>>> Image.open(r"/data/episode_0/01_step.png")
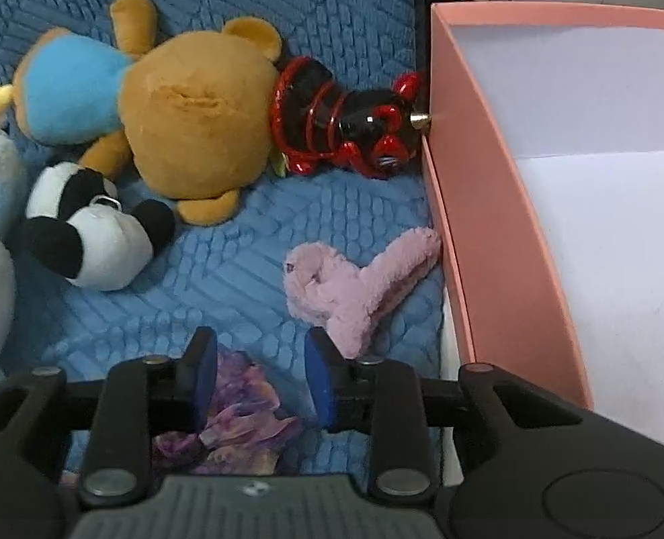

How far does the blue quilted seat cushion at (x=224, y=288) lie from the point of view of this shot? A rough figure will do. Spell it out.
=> twenty-six centimetres
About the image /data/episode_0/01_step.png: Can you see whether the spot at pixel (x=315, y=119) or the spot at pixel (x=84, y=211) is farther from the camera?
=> the spot at pixel (x=315, y=119)
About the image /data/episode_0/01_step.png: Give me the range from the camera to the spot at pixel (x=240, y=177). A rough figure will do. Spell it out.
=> twenty-nine centimetres
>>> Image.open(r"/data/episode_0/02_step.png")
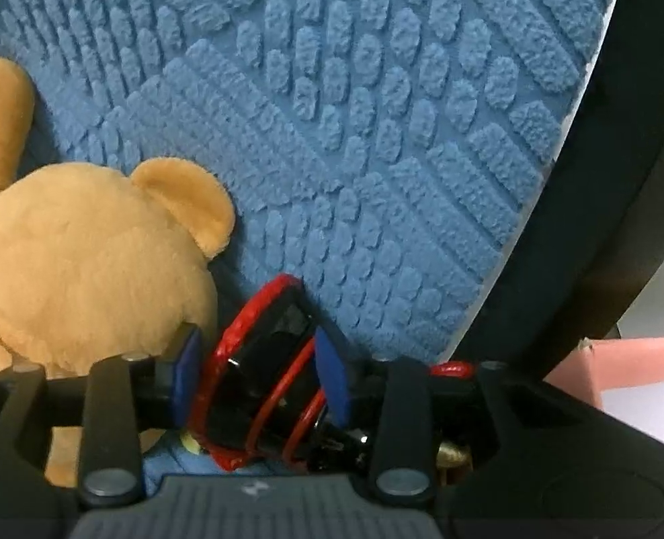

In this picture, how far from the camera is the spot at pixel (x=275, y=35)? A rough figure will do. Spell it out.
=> twelve centimetres
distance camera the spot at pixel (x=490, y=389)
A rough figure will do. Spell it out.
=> nine centimetres
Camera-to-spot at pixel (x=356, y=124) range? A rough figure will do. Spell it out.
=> fourteen centimetres
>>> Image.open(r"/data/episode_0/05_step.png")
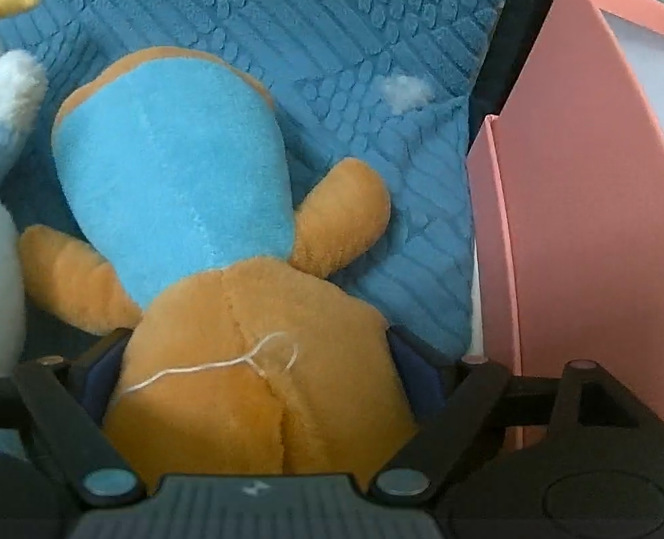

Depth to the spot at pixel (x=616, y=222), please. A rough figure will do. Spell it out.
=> twelve centimetres
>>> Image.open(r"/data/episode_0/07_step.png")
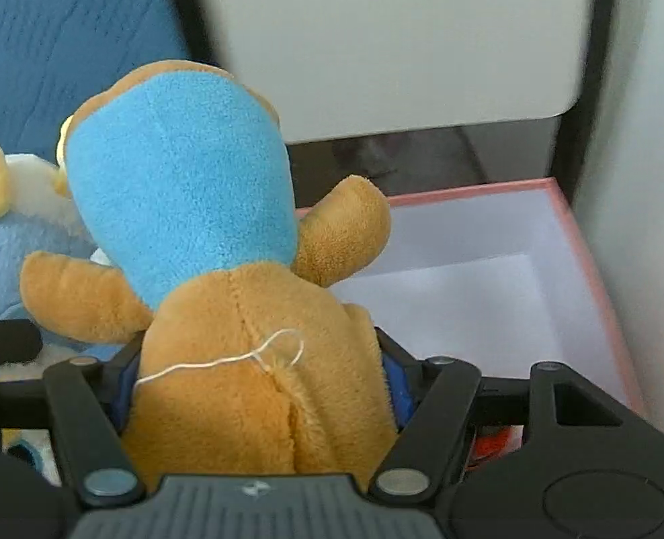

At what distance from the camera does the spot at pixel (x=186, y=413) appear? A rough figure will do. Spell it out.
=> nine centimetres
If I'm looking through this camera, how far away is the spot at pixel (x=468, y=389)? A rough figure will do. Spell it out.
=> nine centimetres
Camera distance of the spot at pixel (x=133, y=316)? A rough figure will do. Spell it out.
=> thirteen centimetres
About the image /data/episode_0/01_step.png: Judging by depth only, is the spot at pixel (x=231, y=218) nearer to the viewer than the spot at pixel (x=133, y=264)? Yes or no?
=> no
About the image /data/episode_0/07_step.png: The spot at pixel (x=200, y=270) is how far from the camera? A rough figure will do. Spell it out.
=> twelve centimetres
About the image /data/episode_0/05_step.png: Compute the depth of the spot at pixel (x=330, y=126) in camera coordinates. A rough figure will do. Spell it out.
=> twenty-four centimetres
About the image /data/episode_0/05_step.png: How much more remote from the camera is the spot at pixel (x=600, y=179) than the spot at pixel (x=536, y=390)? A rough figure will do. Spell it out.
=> four centimetres
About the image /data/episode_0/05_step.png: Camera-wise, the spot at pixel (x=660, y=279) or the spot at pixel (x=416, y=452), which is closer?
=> the spot at pixel (x=416, y=452)
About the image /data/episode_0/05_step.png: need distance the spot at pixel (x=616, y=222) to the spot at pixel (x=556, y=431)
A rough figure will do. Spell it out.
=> seven centimetres
